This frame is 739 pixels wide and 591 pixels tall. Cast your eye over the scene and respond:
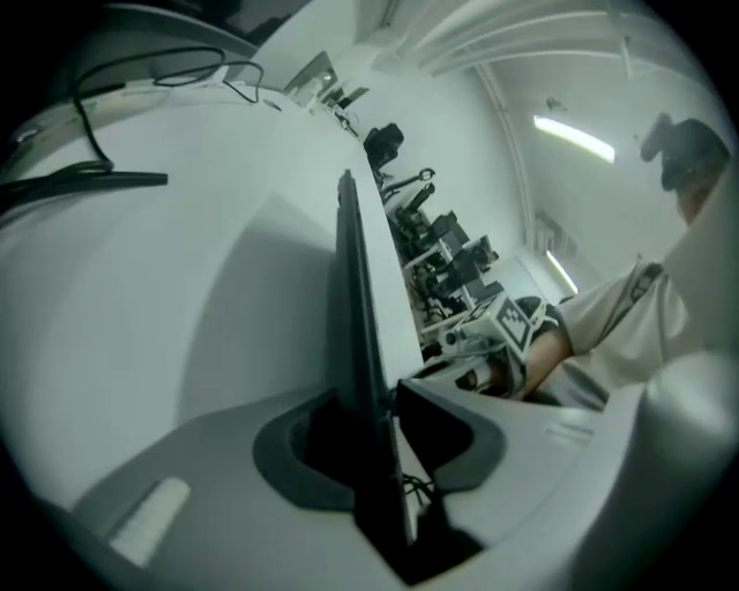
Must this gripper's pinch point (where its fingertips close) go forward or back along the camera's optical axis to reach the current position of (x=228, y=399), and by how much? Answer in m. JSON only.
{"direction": "back", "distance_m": 0.038}

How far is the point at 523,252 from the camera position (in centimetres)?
324.6

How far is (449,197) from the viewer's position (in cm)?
280.6

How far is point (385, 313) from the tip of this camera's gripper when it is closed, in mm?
148

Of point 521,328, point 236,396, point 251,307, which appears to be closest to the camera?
point 236,396

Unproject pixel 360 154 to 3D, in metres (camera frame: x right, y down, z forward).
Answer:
(-0.083, -0.916, 0.936)

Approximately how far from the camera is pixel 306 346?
0.128 meters

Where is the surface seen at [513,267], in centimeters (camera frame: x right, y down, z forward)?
(308.0, -63.4, 321.2)

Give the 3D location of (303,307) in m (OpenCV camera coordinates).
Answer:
(-0.061, 0.010, 0.143)

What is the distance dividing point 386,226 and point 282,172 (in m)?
0.320

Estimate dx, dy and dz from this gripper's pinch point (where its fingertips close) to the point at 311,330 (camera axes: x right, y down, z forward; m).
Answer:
(-0.060, -0.024, 0.029)

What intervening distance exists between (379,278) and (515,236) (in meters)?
5.097

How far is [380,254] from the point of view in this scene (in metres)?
0.348

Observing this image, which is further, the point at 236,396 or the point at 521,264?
the point at 521,264

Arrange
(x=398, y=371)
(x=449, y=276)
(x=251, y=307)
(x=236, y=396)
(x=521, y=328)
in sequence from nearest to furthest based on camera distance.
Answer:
(x=236, y=396), (x=251, y=307), (x=521, y=328), (x=398, y=371), (x=449, y=276)

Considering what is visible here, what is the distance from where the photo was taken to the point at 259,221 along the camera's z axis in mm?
146

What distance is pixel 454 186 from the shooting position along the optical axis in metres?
2.647

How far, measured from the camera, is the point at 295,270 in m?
0.155

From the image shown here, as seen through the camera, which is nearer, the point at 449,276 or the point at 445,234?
the point at 449,276

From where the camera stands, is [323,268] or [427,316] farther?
[427,316]

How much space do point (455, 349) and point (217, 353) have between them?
0.233 meters

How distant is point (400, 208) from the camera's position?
289.6cm

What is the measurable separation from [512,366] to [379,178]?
2.302 metres

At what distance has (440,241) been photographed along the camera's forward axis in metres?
2.553

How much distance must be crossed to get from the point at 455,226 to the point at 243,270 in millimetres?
3091

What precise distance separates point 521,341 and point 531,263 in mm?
4413

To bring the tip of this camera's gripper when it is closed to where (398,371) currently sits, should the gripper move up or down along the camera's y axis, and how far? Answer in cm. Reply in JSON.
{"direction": "down", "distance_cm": 4.6}
